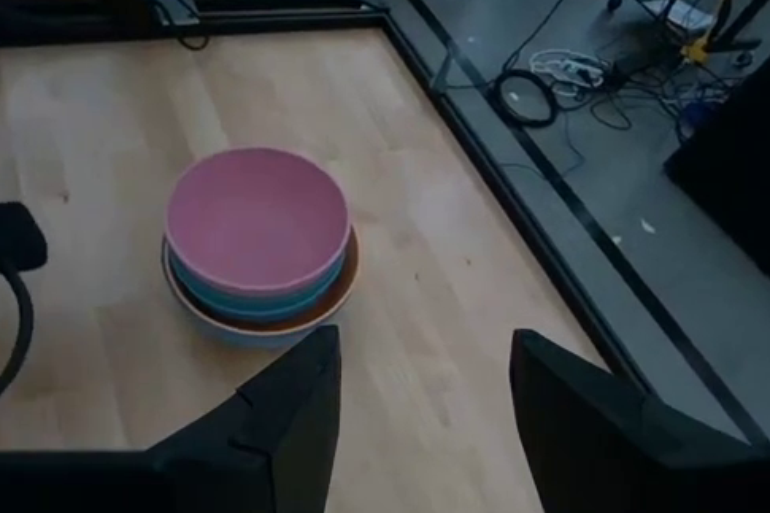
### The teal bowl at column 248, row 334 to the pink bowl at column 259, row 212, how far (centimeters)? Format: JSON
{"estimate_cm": 11.5}

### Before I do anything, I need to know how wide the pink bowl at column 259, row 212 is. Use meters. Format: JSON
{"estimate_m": 0.149}

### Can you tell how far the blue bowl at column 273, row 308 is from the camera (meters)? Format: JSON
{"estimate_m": 0.409}

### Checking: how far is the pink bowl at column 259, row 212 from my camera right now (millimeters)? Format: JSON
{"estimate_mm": 468}

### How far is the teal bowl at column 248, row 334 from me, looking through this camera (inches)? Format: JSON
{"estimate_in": 16.5}

